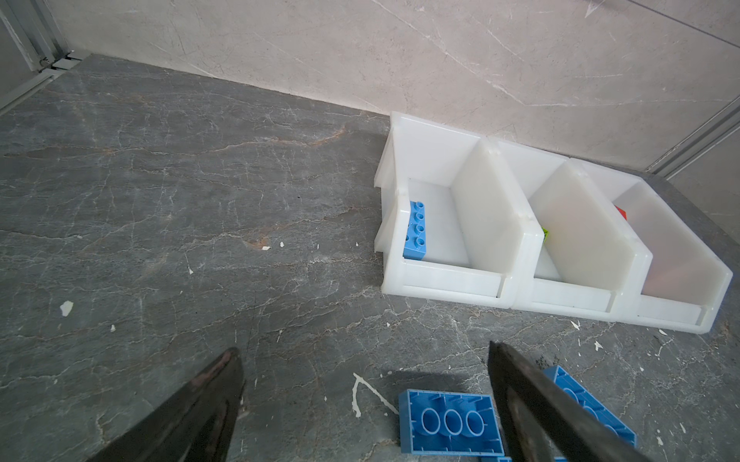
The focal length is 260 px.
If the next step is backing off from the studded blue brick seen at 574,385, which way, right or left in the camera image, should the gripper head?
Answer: Left.
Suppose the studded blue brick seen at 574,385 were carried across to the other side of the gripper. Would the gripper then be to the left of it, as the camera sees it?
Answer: No.
